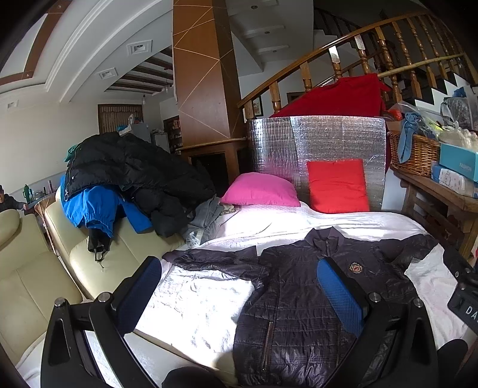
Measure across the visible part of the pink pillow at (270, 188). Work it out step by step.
True size ≈ 35.0 cm
Opposite edges: (229, 187), (295, 190)
Size in pixels = sqrt((295 - 229)^2 + (190 - 187)^2) = 66 px
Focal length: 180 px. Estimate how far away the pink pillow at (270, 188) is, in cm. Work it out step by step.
Depth = focal length * true size / size in pixels = 180 * 35.0 / 66 = 95.5 cm
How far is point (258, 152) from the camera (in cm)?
130.6
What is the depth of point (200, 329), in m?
0.405
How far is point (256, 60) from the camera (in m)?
3.254
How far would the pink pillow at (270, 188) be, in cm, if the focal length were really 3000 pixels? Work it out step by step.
Depth = focal length * true size / size in pixels = 3000 * 35.0 / 66 = 1590.9 cm
